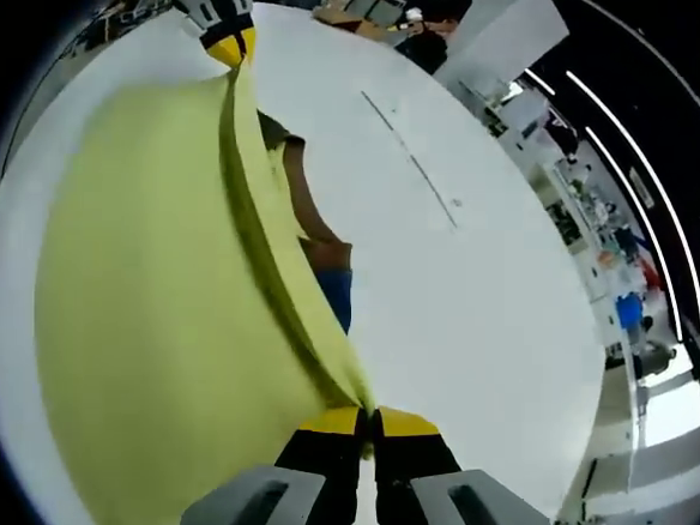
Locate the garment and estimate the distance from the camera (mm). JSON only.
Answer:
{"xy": [148, 329], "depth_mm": 97}

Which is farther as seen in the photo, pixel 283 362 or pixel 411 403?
pixel 411 403

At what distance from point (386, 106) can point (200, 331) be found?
1.372ft

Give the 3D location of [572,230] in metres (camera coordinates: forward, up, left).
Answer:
(3.105, 0.677, -3.767)

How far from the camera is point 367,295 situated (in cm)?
17.1

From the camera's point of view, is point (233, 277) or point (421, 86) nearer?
point (233, 277)

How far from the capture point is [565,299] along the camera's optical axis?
1.231 feet

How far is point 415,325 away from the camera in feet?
0.578

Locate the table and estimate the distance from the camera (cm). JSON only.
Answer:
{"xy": [471, 305], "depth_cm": 21.7}

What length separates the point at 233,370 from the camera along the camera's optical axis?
107 millimetres

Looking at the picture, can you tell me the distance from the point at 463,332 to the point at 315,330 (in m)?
0.135

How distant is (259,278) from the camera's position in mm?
135

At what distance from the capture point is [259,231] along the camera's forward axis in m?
0.143

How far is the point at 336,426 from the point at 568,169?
5.472 meters

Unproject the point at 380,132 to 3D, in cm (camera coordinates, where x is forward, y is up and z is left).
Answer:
(30.2, 17.2, -3.7)

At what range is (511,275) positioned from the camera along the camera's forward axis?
28.5cm

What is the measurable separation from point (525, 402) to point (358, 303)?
0.217 meters

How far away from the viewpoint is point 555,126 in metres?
2.706

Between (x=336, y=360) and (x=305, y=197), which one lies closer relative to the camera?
(x=336, y=360)
